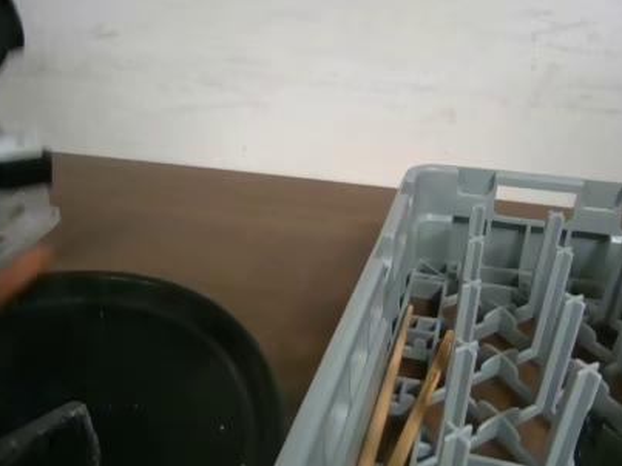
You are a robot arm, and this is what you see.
From the camera, how far is point 428,292? [cm]
The camera is separated from point 428,292 by 41.2 centimeters.
is the camera less than 76 centimeters away from point 25,236
Answer yes or no.
yes
Depth to point 511,380, please. [cm]
In camera coordinates, point 511,380 has a depth of 31.3 centimeters.
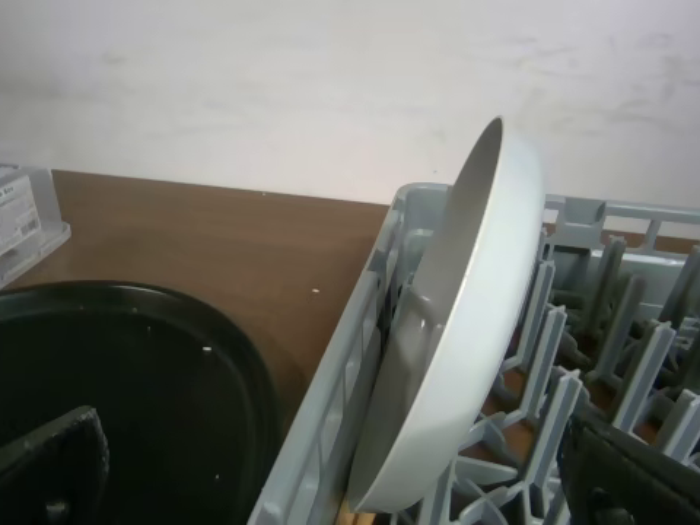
From the camera, how far is point 26,356? [cm]
The camera is separated from point 26,356 by 35.7 centimeters.
is the camera less than 24 centimeters away from point 448,430
Answer yes or no.
yes
Depth to point 293,293, please. [cm]
In camera coordinates, point 293,293 has a depth of 45.1 centimeters.
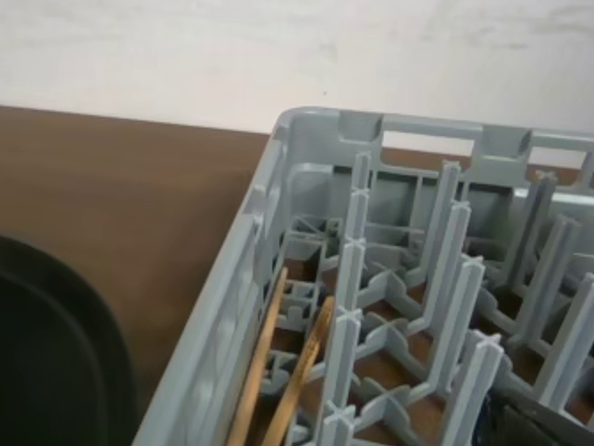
From the camera, how far is point 395,188? [cm]
The camera is separated from point 395,188 by 44.3 centimeters.
is the camera less than 20 centimeters away from point 409,301
Answer yes or no.
no
Depth to point 158,30, please. [cm]
In camera coordinates, point 158,30 has a depth of 59.9 centimeters.
